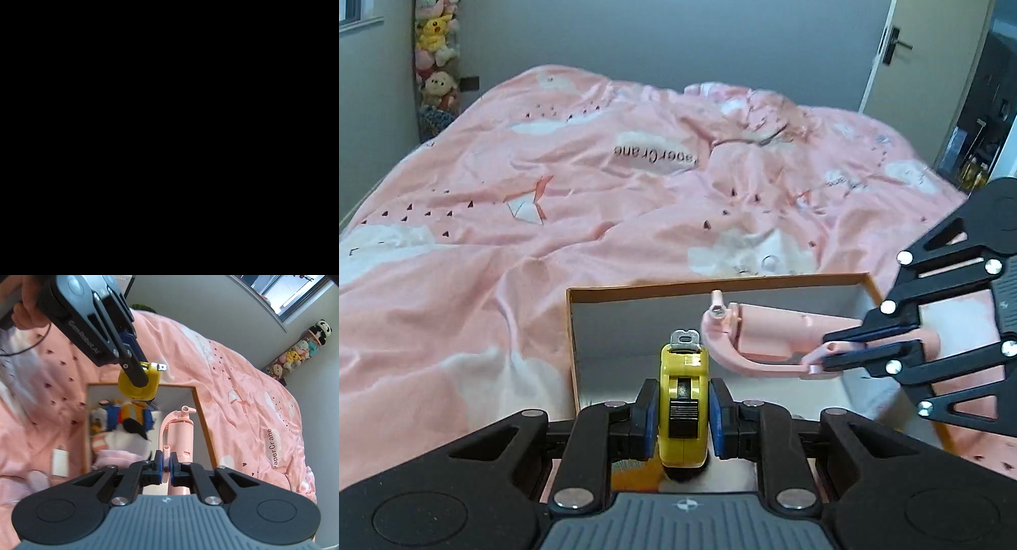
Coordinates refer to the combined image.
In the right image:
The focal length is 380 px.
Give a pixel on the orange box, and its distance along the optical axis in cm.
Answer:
[816,280], 35.1 cm

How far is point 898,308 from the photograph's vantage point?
6.81 inches

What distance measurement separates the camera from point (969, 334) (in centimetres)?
34.7

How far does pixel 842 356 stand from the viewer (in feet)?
0.626

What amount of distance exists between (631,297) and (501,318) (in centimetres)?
14.3

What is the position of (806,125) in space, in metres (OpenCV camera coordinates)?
(0.401, -0.476, 1.086)

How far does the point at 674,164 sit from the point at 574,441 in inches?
26.46

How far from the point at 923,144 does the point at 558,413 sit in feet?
8.819

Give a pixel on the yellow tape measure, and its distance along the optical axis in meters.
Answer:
[683,405], 0.136 meters

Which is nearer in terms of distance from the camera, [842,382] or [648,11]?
[842,382]

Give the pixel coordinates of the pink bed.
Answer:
(492,244)

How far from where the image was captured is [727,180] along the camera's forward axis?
66.7 centimetres

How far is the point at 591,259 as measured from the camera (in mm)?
444

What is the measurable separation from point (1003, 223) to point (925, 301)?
0.059 m

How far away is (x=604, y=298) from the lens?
301mm

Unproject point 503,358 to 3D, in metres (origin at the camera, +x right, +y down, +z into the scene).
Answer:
(-0.158, 0.074, 0.312)

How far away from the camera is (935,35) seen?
153.0 centimetres

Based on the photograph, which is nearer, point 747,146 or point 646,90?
point 747,146

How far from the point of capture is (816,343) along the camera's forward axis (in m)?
0.214

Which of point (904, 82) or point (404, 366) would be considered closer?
point (404, 366)
